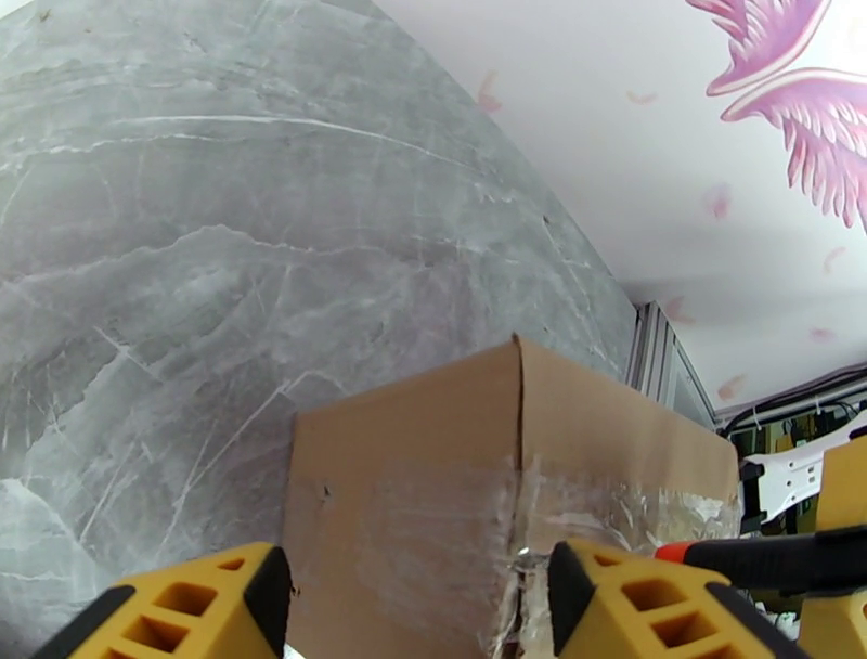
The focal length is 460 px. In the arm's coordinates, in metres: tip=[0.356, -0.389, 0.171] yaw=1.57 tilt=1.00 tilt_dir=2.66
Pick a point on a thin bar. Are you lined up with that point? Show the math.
Thin bar: at (747, 550)
Spot straight below the gripper: (245, 520)
Offset right in the picture: about 0.070 m
Offset up in the picture: about -0.009 m
Picture right, in the arm's axes = (cos(yaw), sin(yaw)) = (cos(1.57), sin(1.57)) = (0.001, 1.000)
Picture up, in the arm's axes = (-sin(yaw), cos(yaw)) = (-1.000, 0.001)
Move = offset right * picture right + offset up * picture up = 0.070 * (0.001, 1.000) + (-0.009) * (-1.000, 0.001) = (0.009, 0.070) m
Target = tip + move = (0.356, -0.389) + (0.009, 0.070) = (0.365, -0.319) m
Length of the move = sqrt(0.009^2 + 0.070^2) = 0.071 m
Lined up (within 0.02 m)? 0.071 >= 0.02, so no
